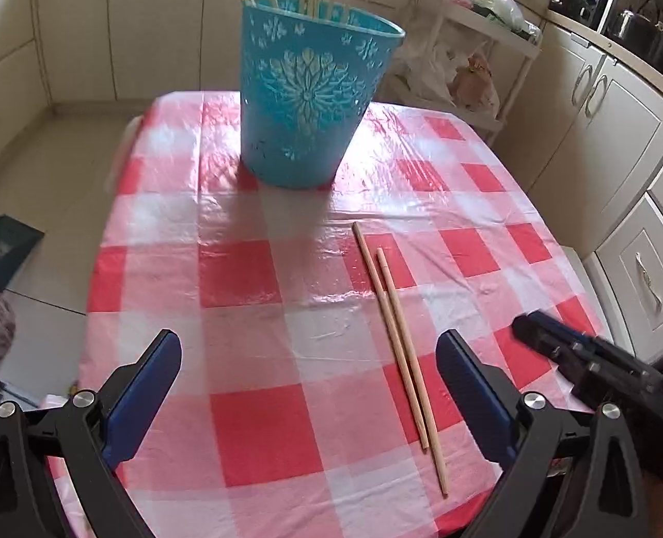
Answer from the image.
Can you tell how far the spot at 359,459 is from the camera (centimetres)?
approx. 16.4 centimetres

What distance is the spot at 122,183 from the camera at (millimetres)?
approx. 235 millimetres

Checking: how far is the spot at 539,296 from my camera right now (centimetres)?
approx. 28.3 centimetres

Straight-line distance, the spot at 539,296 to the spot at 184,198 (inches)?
approx. 14.1 inches

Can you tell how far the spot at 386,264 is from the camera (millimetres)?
approx. 256 millimetres

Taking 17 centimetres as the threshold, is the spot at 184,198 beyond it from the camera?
yes

